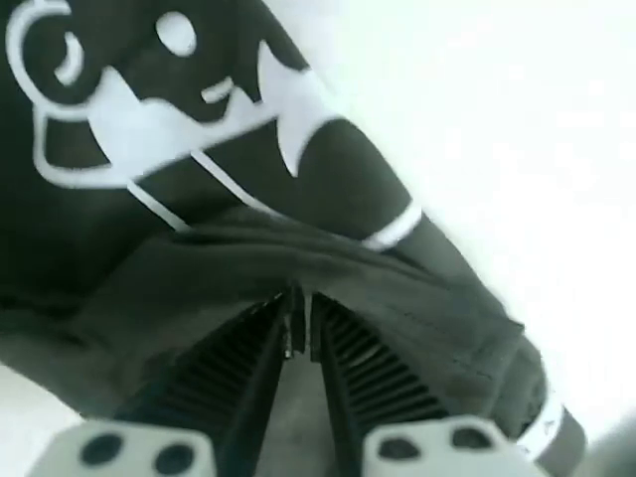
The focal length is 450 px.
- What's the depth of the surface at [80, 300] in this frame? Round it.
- Around 14 centimetres.
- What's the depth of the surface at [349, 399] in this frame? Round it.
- Around 9 centimetres.
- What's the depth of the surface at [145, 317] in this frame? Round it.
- Around 14 centimetres.
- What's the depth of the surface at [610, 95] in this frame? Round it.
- Around 15 centimetres.
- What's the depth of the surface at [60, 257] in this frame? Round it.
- Around 13 centimetres.
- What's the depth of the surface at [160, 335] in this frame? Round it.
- Around 14 centimetres.
